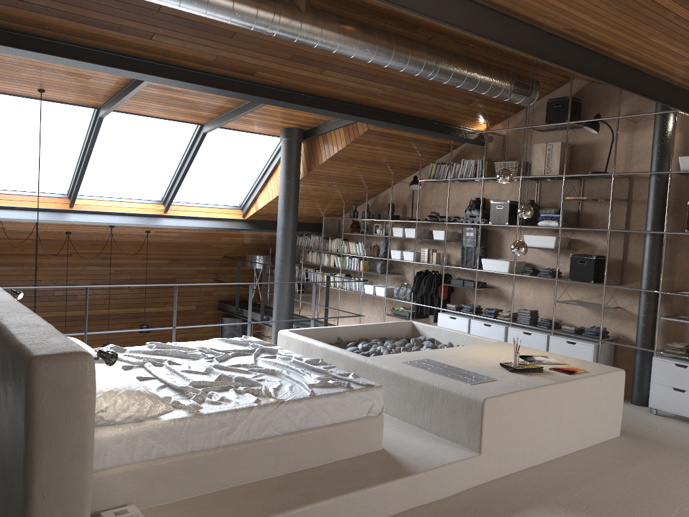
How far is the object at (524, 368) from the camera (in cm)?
483.2
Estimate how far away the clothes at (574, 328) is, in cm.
665.2
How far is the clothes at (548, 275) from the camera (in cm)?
690.7
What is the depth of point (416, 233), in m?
8.550
